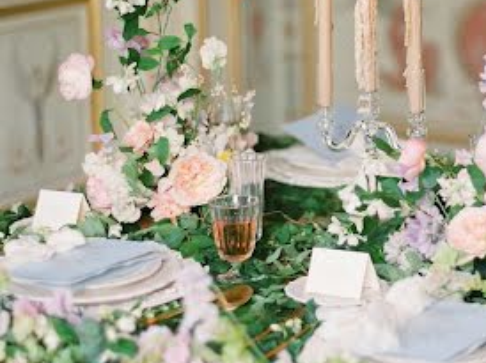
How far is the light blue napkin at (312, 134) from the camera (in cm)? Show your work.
Opposite edges: (284, 125), (352, 125)
Actual size ≈ 12.1 cm
Apparent size = 352 − 284 = 68 px
Focal length ≈ 1520 px
Depth = focal length × actual size / apparent size = 1520 × 12.1 / 68 = 270.5 cm
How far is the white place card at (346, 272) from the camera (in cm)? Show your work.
Opposite edges: (305, 280), (378, 280)
Actual size ≈ 9.3 cm
Apparent size = 378 − 305 = 73 px
Depth = focal length × actual size / apparent size = 1520 × 9.3 / 73 = 193.6 cm
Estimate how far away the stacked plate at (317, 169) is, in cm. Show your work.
Opposite edges: (264, 161), (358, 174)
Actual size ≈ 16.1 cm
Apparent size = √((358 − 264)² + (174 − 161)²) = 95 px
Depth = focal length × actual size / apparent size = 1520 × 16.1 / 95 = 257.6 cm
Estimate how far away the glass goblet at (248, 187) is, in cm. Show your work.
Opposite edges: (257, 152), (257, 239)
Actual size ≈ 12.1 cm
Apparent size = 239 − 152 = 87 px
Depth = focal length × actual size / apparent size = 1520 × 12.1 / 87 = 211.4 cm
